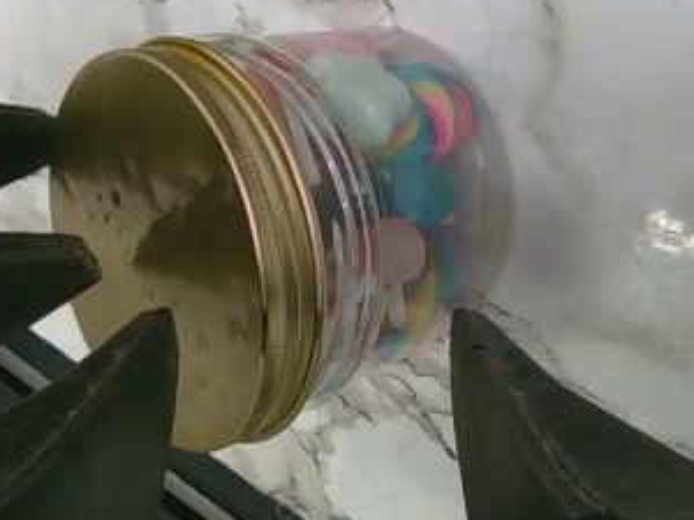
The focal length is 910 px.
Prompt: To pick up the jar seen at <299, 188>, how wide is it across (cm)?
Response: 9.1 cm

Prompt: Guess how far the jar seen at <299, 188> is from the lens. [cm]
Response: 15.7 cm

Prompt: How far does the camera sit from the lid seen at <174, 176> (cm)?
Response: 16.7 cm

